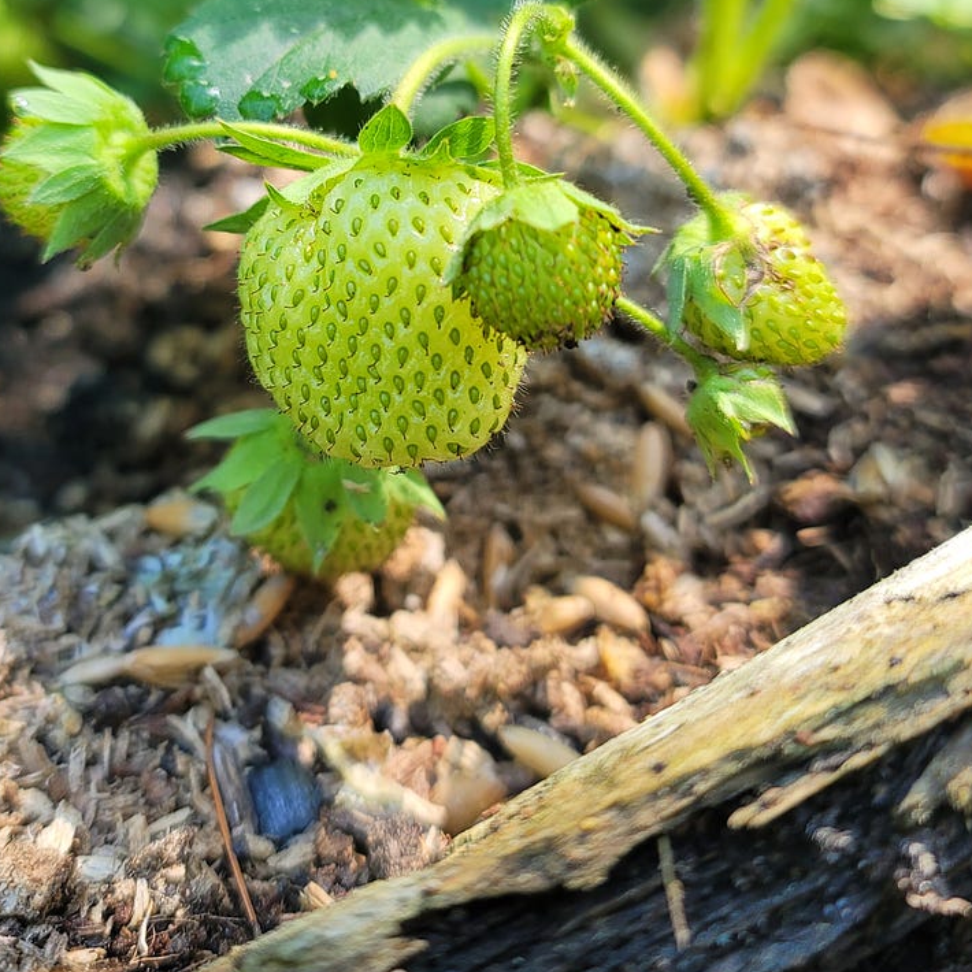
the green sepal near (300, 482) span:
2.3 centimeters
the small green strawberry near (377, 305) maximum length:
2.6 centimeters
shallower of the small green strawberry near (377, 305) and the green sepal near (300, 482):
The small green strawberry
